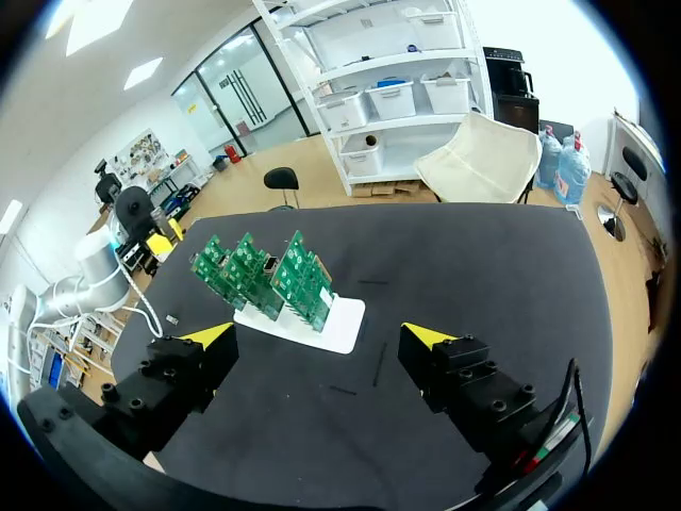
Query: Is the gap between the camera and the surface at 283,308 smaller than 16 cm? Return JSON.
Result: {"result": false}
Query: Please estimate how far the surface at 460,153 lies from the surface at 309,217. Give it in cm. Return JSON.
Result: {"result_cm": 97.5}
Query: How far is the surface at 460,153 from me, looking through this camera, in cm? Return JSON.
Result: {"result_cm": 95.5}
